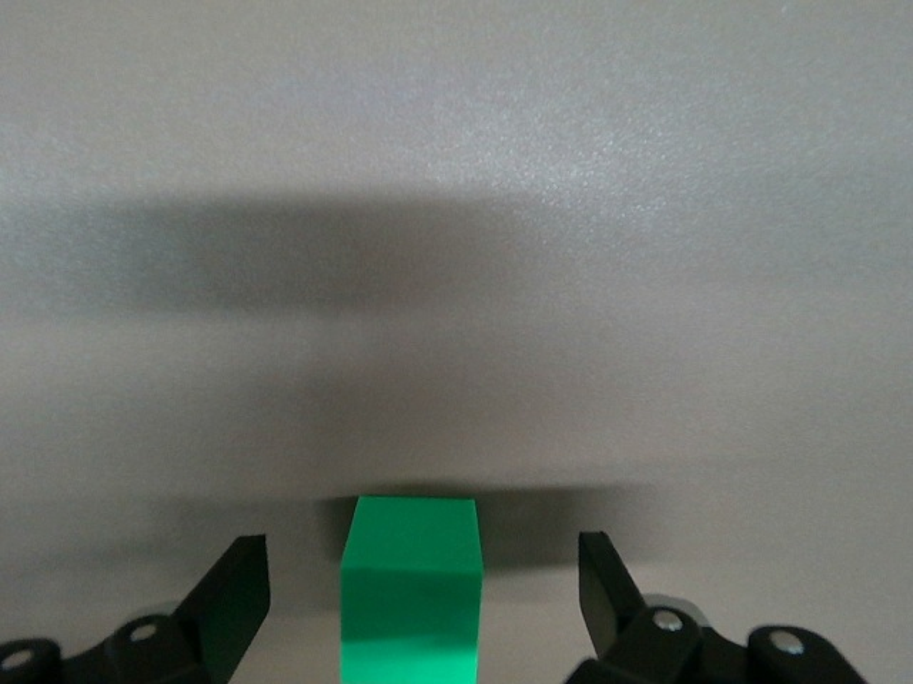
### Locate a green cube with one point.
x=411, y=584

